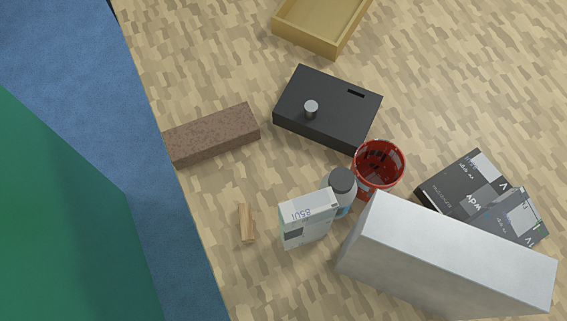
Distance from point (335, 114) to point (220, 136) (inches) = 6 inches
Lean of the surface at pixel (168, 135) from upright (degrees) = 90 degrees
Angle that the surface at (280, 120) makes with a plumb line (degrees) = 0 degrees
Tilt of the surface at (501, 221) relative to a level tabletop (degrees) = 22 degrees
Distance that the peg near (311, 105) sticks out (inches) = 1 inch
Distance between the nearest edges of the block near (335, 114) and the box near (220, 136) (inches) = 1 inch
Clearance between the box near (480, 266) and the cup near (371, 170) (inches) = 2 inches
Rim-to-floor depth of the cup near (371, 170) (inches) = 3 inches
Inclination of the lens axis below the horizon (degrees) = 68 degrees
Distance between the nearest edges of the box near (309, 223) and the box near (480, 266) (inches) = 1 inch
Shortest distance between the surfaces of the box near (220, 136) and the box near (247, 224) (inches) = 3 inches
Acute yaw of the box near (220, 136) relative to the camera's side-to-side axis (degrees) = 23 degrees
